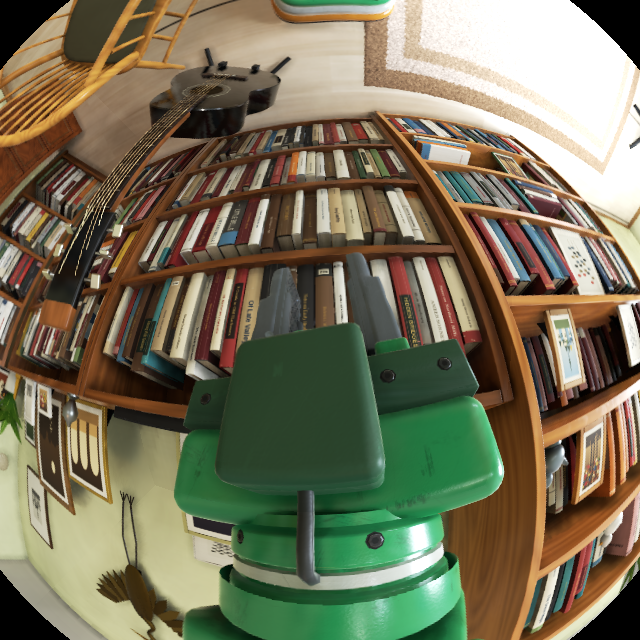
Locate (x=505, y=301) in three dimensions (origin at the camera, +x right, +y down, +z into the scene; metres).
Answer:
(0.290, -0.029, 0.306)

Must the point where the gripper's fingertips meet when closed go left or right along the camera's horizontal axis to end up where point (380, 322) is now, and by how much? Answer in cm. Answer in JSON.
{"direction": "right", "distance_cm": 2.3}

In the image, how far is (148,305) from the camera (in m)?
0.437

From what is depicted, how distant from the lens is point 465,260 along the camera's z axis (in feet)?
1.249

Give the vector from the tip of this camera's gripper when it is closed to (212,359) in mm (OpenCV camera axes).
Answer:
(-176, 91, 212)

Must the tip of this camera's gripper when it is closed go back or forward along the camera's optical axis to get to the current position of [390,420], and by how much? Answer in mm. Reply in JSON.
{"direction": "back", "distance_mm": 98}

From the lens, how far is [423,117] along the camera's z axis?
801 mm

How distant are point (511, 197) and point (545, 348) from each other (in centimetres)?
40.8

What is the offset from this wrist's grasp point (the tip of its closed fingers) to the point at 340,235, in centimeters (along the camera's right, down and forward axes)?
(4.0, -14.1, 30.8)

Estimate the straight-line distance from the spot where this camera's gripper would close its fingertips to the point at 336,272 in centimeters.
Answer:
26.7

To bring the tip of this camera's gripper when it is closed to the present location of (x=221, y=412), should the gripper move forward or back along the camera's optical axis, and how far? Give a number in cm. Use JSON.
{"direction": "back", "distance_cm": 8.5}

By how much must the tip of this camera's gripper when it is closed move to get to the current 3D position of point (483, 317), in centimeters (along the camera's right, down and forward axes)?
(25.5, 2.3, 16.8)

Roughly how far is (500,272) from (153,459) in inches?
38.37

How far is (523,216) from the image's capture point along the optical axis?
41.3 centimetres

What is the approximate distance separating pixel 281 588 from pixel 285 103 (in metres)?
1.330

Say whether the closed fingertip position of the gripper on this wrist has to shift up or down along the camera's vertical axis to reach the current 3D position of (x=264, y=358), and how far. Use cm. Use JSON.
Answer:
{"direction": "down", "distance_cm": 3.5}

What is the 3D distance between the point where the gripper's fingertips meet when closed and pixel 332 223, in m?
0.361

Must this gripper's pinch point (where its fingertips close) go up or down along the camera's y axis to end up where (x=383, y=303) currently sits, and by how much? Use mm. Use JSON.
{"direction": "down", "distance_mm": 20}

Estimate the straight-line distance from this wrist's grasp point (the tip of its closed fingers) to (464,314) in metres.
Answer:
0.299

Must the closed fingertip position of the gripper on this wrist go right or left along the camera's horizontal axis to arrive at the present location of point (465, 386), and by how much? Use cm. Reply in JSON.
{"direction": "right", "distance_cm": 4.0}
